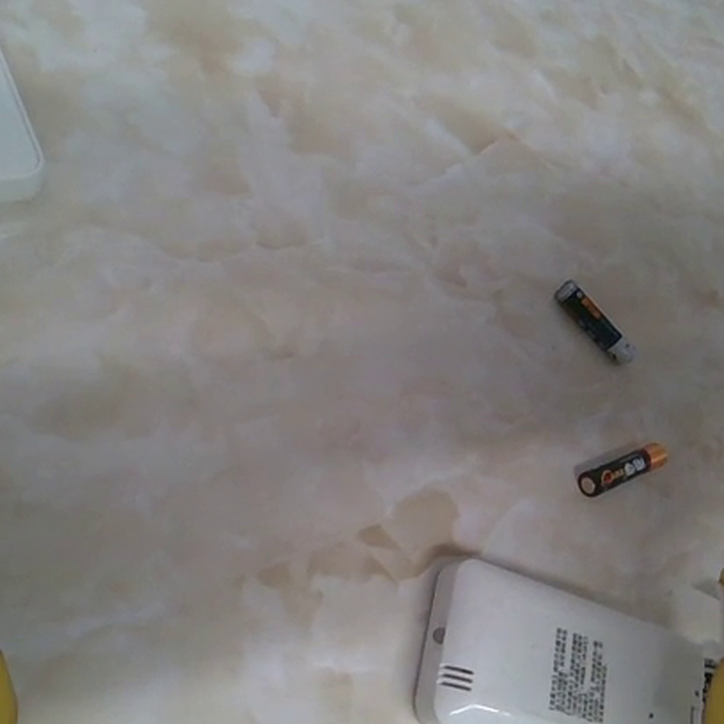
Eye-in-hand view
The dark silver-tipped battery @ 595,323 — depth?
11.7 inches
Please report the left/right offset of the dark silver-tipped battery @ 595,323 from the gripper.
right: 4.0 inches
